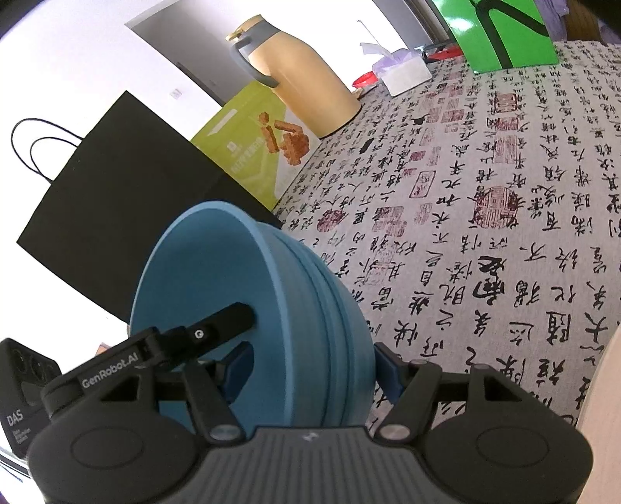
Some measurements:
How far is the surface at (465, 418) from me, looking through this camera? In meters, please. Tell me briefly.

In camera coordinates, the surface at (465, 418) has a depth of 0.057 m.

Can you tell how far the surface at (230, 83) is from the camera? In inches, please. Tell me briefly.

The distance between the lens and the surface at (230, 83) is 133.7 in.

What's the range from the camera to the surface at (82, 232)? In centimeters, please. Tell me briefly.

In camera coordinates, the surface at (82, 232) has a depth of 29.1 cm.

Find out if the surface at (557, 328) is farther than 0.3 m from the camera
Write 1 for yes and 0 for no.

0

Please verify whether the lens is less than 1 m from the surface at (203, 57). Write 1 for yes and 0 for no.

0

